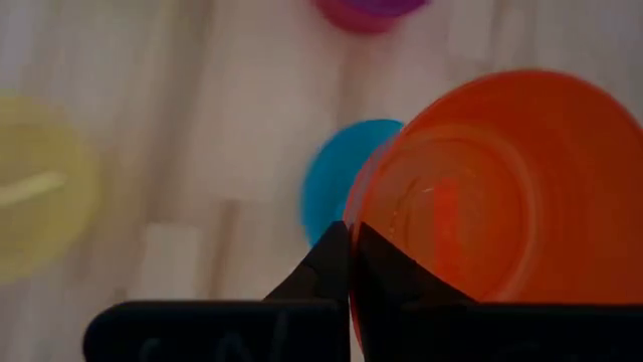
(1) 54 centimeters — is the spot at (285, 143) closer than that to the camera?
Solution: Yes
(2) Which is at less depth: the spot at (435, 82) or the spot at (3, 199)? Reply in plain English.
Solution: It looks like the spot at (3, 199) is nearer.
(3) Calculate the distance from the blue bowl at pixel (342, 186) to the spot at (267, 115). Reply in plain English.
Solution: Around 8.2 centimeters.
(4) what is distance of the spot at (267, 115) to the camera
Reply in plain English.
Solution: 25.5 centimeters from the camera.
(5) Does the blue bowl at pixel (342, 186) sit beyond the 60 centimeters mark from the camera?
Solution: No
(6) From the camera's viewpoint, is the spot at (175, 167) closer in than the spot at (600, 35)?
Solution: Yes
